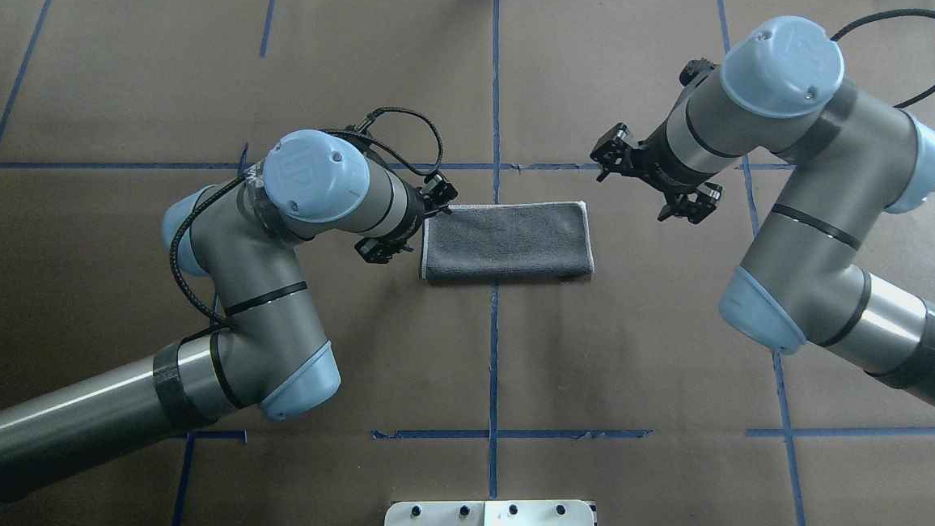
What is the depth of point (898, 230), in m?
0.86
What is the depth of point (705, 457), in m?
0.75
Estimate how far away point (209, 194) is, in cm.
50.4
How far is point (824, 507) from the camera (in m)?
0.73
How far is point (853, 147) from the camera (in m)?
0.44
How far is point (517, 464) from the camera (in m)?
0.74
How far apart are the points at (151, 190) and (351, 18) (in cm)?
43.4
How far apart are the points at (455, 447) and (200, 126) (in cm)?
65.1
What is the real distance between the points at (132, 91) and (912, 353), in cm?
111.4
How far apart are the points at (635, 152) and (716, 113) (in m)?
0.16
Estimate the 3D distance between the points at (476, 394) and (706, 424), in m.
0.31
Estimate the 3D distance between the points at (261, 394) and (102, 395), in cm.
12.4
